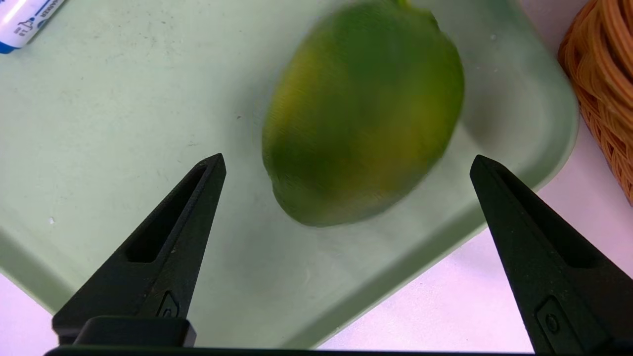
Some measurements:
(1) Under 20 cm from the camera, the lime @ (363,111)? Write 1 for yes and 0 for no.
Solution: 1
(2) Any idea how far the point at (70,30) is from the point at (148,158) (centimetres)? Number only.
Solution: 6.5
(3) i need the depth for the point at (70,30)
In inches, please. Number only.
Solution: 5.6
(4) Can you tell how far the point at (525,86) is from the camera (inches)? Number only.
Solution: 5.7
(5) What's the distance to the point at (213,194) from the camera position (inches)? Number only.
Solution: 4.3
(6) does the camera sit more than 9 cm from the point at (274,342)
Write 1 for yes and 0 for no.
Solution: 1
